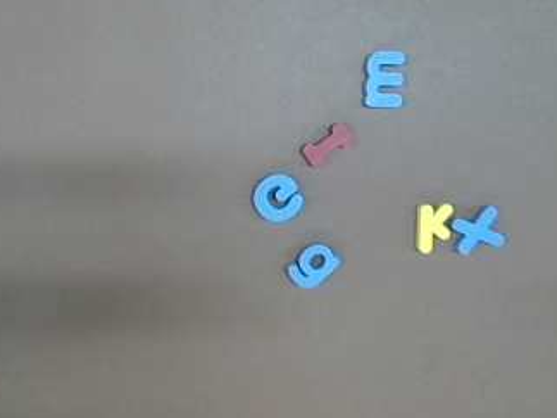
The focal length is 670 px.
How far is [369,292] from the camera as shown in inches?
18.60

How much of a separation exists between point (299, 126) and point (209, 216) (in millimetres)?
85

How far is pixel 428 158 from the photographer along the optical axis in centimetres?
46.1

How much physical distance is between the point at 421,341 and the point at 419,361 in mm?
15

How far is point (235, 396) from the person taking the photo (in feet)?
1.561

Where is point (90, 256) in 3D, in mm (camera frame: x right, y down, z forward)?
(-129, 32, 450)

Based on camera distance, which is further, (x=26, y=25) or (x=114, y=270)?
(x=114, y=270)

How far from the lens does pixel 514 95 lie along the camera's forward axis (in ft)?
1.504

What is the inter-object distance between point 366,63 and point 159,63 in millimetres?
136

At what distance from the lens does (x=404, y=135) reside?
45.7cm

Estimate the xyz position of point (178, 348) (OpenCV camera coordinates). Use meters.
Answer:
(-0.071, 0.098, 0.466)

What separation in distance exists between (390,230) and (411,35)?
0.131 metres

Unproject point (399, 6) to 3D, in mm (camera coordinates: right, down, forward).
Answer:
(78, -132, 442)

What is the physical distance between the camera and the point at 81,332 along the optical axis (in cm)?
45.8

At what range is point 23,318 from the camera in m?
0.453

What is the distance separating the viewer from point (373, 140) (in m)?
0.455

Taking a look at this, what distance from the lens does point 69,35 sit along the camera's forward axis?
0.425 meters

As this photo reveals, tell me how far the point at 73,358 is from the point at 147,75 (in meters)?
0.204

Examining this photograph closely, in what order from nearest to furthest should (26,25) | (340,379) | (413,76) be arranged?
(26,25)
(413,76)
(340,379)

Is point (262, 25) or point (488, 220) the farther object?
point (488, 220)

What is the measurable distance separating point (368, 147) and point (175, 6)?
0.519 ft

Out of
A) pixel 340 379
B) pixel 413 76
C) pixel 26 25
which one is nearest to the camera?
pixel 26 25

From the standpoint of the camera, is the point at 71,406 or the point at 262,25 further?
the point at 71,406
